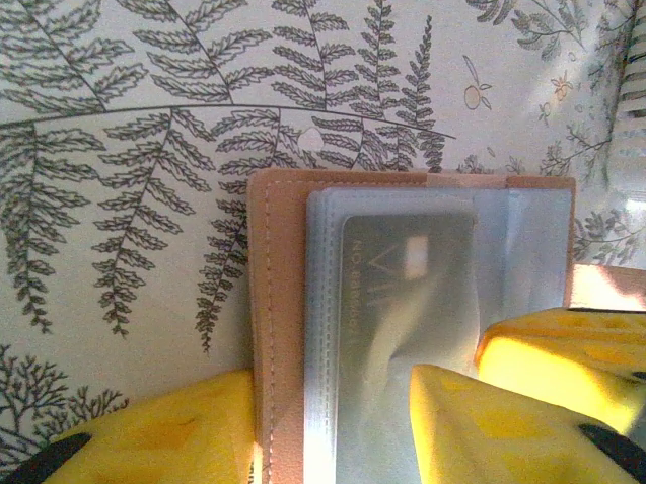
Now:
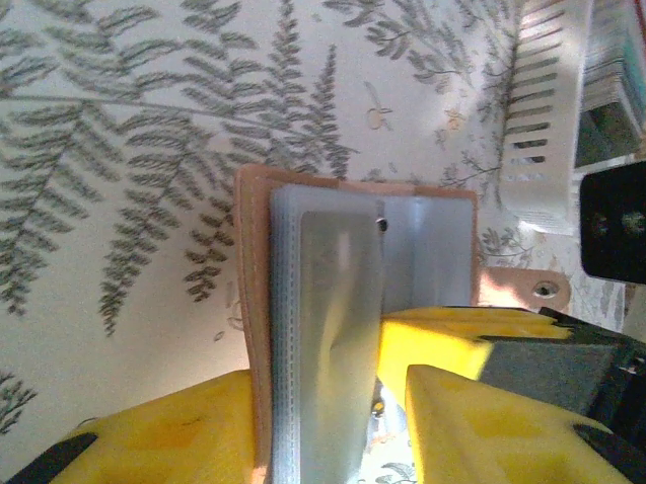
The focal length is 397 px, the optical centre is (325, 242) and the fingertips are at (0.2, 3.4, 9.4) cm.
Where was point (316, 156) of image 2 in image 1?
[410, 146]
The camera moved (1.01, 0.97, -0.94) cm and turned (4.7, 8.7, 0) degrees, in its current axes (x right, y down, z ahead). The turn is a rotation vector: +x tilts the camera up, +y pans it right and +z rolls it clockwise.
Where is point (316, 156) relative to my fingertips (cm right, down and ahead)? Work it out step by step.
Match in image 1: (410, 146)
Lens distortion: small
Corrected for the turn = (410, 146) rotated by (-4.7, -8.7, 0) degrees = (348, 182)
Parallax in x = 348 - 316 = 32 px
Pixels from centre = 348 - 325 = 23 px
Depth = (focal length * move right - pixels from centre * move ahead) / parallax = (397 * 1.01 - 23 * (-0.94)) / 32 = (400.97 - (-21.62)) / 32 = 422.59 / 32 = 13.2 cm
Right of the camera = (x - centre x) * depth / focal length = (316 - 325) * 13.2 / 397 = -0.3 cm
Down from the camera = (y - centre y) * depth / focal length = (156 - 242) * 13.2 / 397 = -2.9 cm
From the fingertips = (right, down, depth) - fingertips = (-0.3, -2.9, 13.2) - (0.2, 3.4, 9.4) = (-0.5, -6.3, 3.8) cm
Would closing now pinch that exact spot? no
